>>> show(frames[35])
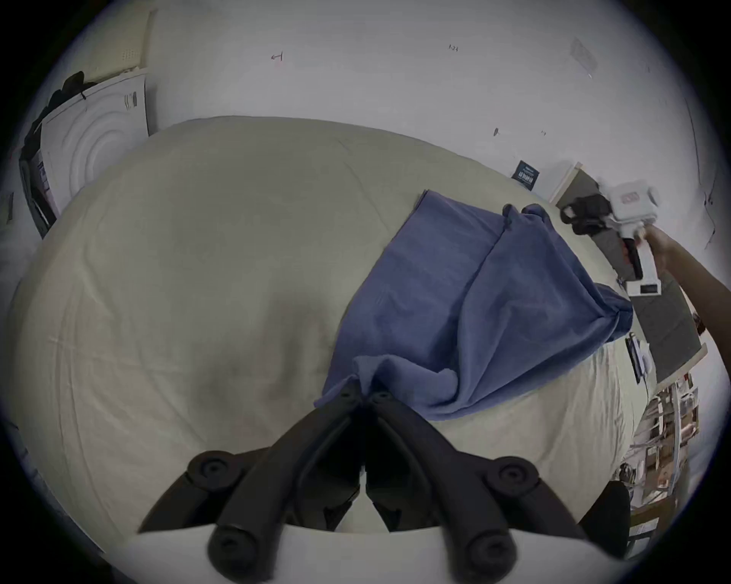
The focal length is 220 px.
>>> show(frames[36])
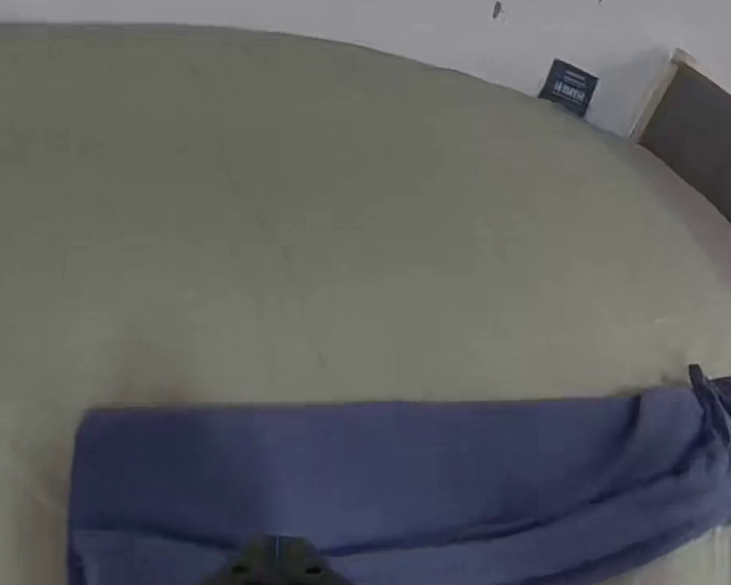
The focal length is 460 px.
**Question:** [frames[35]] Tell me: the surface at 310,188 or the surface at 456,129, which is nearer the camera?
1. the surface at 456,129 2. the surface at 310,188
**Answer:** 2.

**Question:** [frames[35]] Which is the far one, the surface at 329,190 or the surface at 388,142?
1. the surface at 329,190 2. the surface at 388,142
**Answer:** 2.

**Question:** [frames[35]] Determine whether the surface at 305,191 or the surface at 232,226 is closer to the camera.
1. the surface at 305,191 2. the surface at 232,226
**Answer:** 2.

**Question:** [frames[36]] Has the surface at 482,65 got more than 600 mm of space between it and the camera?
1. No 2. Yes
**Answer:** 2.

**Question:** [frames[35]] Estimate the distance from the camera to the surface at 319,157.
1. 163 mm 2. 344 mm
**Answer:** 2.

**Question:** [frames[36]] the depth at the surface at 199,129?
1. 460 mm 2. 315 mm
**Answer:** 1.

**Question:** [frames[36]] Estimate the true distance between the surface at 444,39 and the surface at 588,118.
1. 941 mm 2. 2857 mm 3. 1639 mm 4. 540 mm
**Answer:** 4.

